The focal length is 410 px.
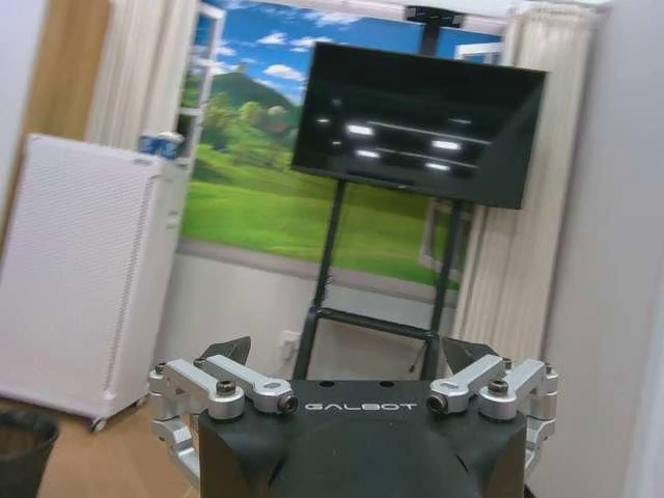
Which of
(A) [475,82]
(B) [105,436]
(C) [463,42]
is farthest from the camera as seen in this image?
(C) [463,42]

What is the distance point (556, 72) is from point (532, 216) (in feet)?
2.084

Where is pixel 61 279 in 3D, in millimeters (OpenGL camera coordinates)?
(-1002, -103, -1529)

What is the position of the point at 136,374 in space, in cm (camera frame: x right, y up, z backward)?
(-78.1, -50.1, -166.3)

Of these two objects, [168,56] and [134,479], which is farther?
[168,56]

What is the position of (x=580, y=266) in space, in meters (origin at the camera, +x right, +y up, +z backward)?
(0.986, -0.053, -1.559)

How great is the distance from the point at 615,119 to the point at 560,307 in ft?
2.460

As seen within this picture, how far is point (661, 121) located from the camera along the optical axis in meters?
1.277

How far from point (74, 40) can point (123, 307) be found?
1173mm

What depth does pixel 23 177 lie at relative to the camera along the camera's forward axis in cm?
155.5

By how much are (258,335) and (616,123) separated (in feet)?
5.630

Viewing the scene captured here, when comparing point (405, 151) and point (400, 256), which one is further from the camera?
point (400, 256)

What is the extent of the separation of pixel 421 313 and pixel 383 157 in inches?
28.98

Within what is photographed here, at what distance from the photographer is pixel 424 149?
163.9cm

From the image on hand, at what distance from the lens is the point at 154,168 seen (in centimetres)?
151.1

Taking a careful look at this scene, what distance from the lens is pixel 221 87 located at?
78.54 inches

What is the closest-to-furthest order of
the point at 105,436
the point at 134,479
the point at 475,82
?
the point at 134,479
the point at 105,436
the point at 475,82

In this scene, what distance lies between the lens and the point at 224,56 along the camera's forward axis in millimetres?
1998

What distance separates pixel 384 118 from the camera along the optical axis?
5.457 ft

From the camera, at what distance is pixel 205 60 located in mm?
2005

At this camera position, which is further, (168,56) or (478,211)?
(168,56)

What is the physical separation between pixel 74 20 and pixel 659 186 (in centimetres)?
227.3

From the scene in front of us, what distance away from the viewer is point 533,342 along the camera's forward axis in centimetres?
168.0
